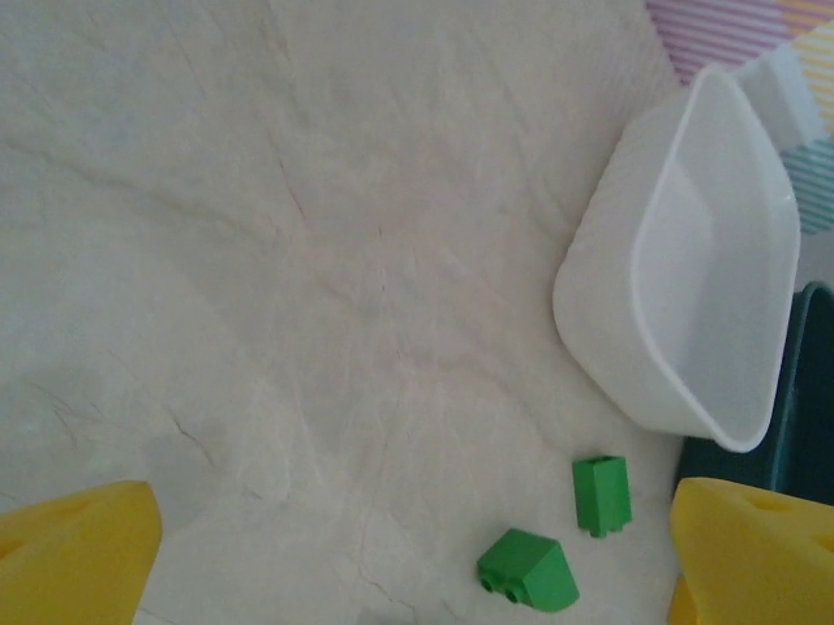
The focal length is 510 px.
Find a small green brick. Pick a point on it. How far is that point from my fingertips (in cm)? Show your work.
Where the fingertips would meet: at (413, 507), depth ≈ 9.3 cm
Small green brick: at (525, 567), depth ≈ 23.6 cm
Ahead = object depth - fingertip depth = 23.6 - 9.3 = 14.3 cm
Right of the fingertips ≈ 5.3 cm
Down from the fingertips ≈ 8.2 cm
Total distance = √(ahead² + right² + down²) = √(14.3² + 5.3² + 8.2²) = 17.3 cm
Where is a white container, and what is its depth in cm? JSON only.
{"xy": [673, 292], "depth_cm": 39.0}
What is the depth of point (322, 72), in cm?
24.2
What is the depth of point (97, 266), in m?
0.178
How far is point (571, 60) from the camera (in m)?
0.361
